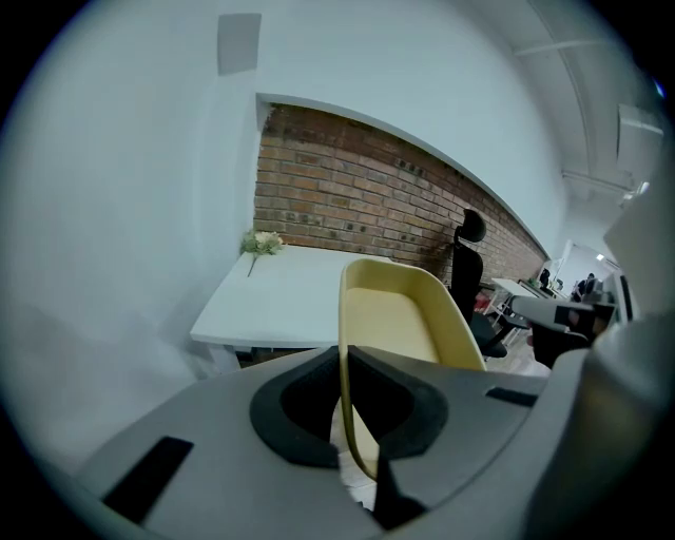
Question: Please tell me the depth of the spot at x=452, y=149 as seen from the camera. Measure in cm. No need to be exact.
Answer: Roughly 62cm

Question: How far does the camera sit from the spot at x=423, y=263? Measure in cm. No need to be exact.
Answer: Roughly 109cm

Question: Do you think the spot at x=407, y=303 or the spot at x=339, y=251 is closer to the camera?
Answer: The spot at x=407, y=303

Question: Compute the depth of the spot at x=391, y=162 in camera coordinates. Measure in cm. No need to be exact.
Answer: Roughly 74cm

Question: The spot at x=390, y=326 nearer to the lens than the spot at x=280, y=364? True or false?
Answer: False

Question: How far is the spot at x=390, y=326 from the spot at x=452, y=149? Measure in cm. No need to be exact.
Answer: Roughly 101cm

